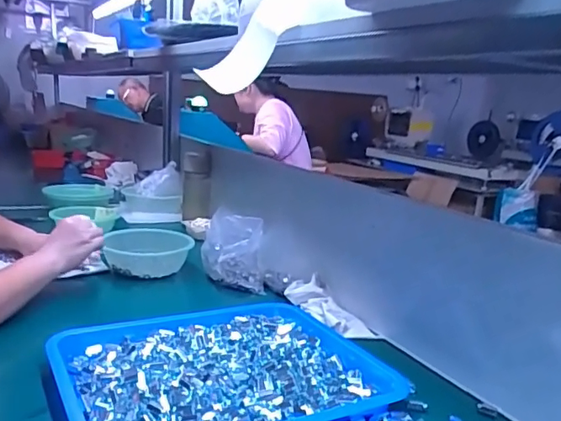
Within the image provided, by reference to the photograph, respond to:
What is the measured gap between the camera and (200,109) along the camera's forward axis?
188.6 cm

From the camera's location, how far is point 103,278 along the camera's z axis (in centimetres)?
100.8

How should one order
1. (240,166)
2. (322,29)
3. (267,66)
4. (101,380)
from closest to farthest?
(101,380) < (322,29) < (267,66) < (240,166)

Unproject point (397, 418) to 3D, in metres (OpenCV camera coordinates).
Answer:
(0.135, 0.240, 0.614)

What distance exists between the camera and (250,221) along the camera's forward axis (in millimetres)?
1054

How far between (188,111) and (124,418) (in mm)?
1477

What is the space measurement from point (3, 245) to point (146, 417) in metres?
0.701

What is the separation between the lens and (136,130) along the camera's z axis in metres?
2.031

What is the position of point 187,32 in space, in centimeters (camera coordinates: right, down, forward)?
(-21.0, -39.5, 121.0)

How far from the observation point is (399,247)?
0.839m

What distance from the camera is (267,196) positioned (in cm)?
125.8

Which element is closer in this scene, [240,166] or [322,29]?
[322,29]

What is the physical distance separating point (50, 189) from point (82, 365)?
2.959ft

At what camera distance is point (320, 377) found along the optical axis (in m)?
0.654

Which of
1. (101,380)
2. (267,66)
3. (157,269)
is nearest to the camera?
(101,380)

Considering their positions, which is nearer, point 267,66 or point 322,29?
point 322,29

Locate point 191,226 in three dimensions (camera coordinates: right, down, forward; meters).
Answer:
(-0.222, 0.039, 1.309)

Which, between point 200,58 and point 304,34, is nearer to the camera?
point 304,34

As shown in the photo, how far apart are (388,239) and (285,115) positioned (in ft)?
5.065

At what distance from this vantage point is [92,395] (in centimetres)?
57.3

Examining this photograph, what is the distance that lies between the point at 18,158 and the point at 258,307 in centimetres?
210.9

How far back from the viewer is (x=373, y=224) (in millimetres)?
877

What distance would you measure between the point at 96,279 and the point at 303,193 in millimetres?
440
